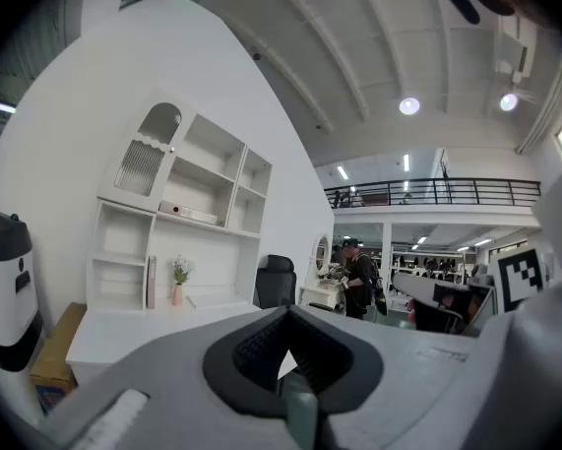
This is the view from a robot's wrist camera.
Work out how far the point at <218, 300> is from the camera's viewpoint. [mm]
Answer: about 951 mm
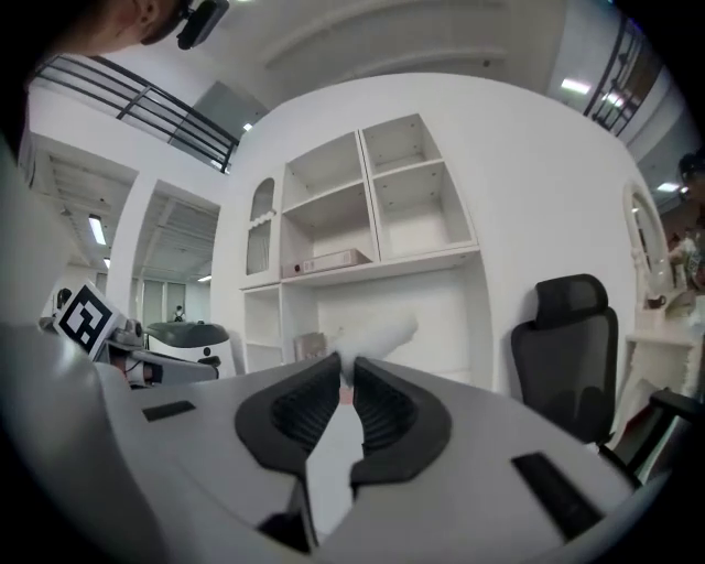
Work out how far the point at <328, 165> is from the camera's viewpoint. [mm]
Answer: about 815 mm
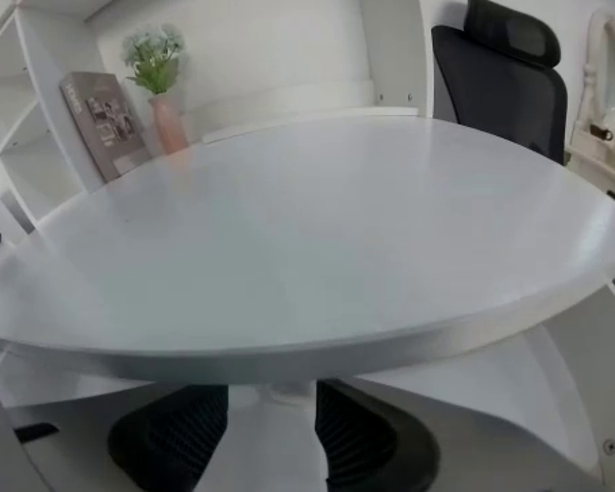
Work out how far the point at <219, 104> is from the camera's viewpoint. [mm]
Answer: about 461 mm
